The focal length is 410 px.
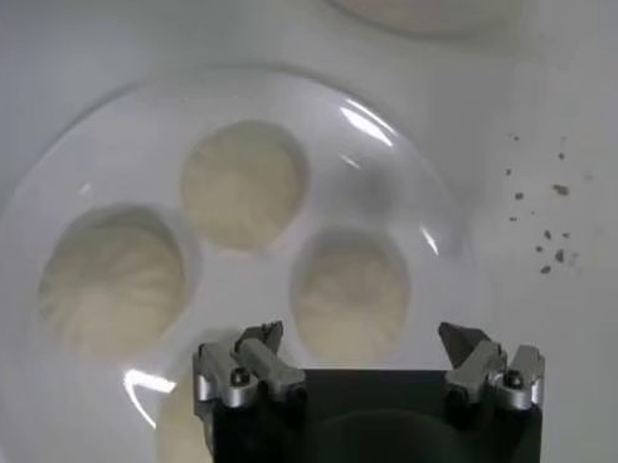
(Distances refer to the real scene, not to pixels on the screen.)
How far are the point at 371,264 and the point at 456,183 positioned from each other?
0.10 metres

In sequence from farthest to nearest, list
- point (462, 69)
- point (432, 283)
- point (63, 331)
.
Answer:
point (462, 69)
point (432, 283)
point (63, 331)

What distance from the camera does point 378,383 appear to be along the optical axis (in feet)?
0.53

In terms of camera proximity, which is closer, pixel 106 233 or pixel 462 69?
pixel 106 233

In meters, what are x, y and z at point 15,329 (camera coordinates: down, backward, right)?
(0.059, -0.263, -0.177)

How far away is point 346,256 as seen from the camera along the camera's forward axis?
304 millimetres

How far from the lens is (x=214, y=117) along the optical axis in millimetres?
295

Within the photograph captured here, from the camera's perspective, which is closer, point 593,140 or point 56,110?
point 56,110

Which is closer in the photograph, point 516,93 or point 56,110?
point 56,110

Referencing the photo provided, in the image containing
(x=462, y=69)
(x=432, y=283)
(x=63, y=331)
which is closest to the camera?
(x=63, y=331)

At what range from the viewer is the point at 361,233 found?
1.005 ft

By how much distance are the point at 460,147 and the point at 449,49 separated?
86mm

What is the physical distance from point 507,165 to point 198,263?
0.26m

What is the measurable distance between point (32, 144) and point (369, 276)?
0.25 meters

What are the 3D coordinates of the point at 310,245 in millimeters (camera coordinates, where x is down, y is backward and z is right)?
(11, -303, 2)

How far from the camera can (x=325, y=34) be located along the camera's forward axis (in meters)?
0.33

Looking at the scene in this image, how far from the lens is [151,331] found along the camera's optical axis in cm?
28.5

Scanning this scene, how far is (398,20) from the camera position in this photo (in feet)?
1.10

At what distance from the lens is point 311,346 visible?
294 mm

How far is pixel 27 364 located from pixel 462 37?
398mm

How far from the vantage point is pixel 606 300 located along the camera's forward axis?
1.058ft

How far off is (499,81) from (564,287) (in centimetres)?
18.2

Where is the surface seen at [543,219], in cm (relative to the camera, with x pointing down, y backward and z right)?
(-1.0, -32.6, 19.4)
